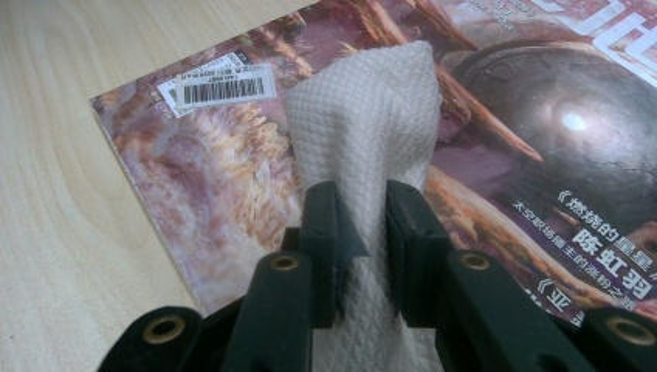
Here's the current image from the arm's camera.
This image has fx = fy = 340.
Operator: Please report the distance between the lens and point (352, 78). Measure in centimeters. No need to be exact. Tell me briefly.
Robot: It's roughly 9 cm from the lens.
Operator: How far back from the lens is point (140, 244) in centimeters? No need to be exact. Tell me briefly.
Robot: About 12 cm.
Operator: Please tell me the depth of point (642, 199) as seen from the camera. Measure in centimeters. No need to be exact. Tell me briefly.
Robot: Somewhere near 13 cm.
